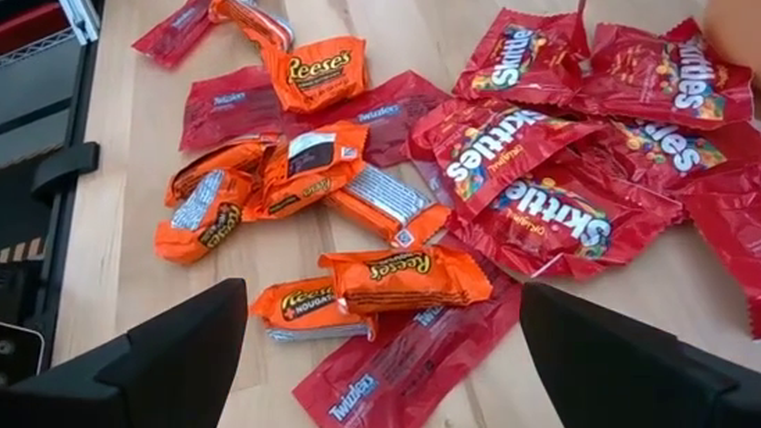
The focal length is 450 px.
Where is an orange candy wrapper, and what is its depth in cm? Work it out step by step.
Position in the image: (386, 281)
Endpoints: (334, 285), (485, 274)
Apparent size = sqrt((485 - 334)^2 + (285 - 274)^2) = 151 px
Physical size ≈ 7.1 cm
Depth = focal length * physical size / apparent size = 450 * 7.1 / 151 = 21.2 cm
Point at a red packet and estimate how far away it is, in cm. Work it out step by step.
Position in the image: (522, 68)
Endpoints: (478, 45), (587, 51)
Apparent size = sqrt((587 - 478)^2 + (51 - 45)^2) = 109 px
Physical size ≈ 6.1 cm
Depth = focal length * physical size / apparent size = 450 * 6.1 / 109 = 25.2 cm
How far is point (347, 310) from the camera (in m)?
0.195
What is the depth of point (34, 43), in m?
1.516
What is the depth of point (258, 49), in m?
0.347
